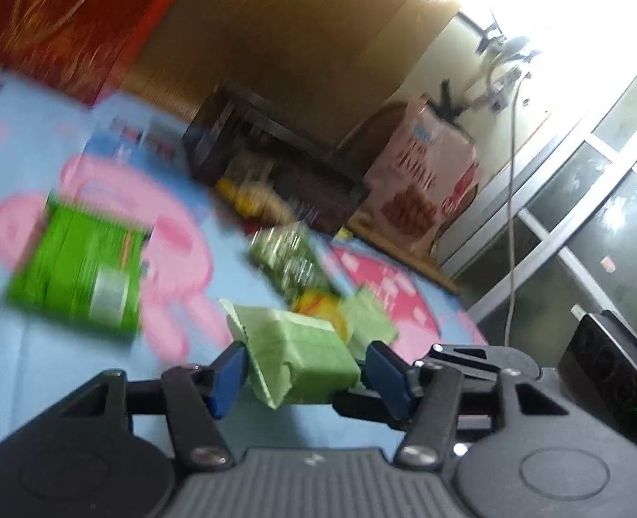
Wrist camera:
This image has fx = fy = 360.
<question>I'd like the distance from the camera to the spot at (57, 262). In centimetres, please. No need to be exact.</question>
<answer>Its depth is about 13 centimetres.</answer>
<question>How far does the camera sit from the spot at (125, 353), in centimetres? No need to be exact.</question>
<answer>15 centimetres, roughly.</answer>
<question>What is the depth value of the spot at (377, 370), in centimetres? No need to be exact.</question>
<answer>I'd say 13 centimetres.</answer>
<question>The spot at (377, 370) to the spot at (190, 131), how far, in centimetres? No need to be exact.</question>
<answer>approx 35 centimetres</answer>
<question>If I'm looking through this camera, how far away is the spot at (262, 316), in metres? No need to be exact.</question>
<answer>Roughly 0.15 metres from the viewpoint.</answer>
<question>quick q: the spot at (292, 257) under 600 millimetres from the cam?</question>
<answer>yes</answer>
